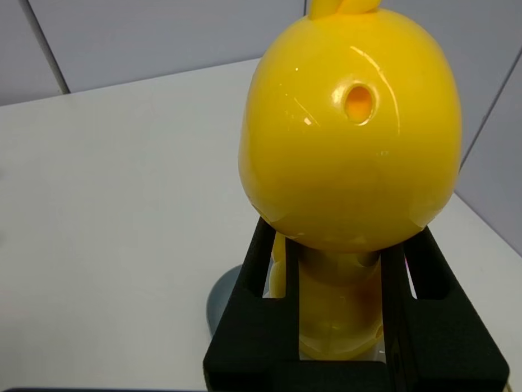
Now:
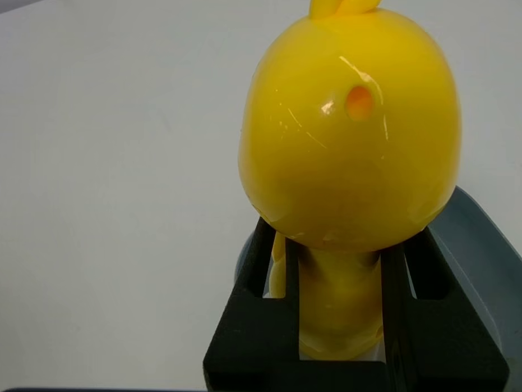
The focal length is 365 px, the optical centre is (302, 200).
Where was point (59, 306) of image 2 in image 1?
[80, 328]
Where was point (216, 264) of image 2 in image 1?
[190, 302]
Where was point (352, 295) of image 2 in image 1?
moved
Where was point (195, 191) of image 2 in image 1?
[177, 254]
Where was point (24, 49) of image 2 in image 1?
[37, 136]
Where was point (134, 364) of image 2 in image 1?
[136, 363]
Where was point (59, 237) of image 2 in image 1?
[77, 281]
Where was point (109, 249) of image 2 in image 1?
[115, 291]
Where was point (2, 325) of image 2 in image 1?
[37, 340]
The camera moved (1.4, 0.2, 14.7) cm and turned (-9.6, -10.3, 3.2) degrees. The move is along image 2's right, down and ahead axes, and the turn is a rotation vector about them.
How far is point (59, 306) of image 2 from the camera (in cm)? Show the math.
Same point in image 1: (80, 328)
Lens distortion: small
With the camera's turn undone = (80, 328) rotated by (9.6, 10.3, -3.2) degrees = (174, 264)
Disparity in x = 174 - 59 = 115 px
Pixels from centre = 174 - 302 = -128 px
Depth = (focal length · move right - pixels from centre · move ahead) / disparity = (365 · 1.4 - (-128) · 14.7) / 115 = (511 - (-1881.6)) / 115 = 2392.6 / 115 = 20.8 cm
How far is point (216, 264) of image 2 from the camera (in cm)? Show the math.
Same point in image 1: (190, 302)
Lens distortion: small
With the camera's turn undone = (190, 302) rotated by (9.6, 10.3, -3.2) degrees = (265, 240)
Disparity in x = 265 - 216 = 49 px
Pixels from centre = 265 - 302 = -37 px
Depth = (focal length · move right - pixels from centre · move ahead) / disparity = (365 · 1.4 - (-37) · 14.7) / 49 = (511 - (-543.9)) / 49 = 1054.9 / 49 = 21.5 cm
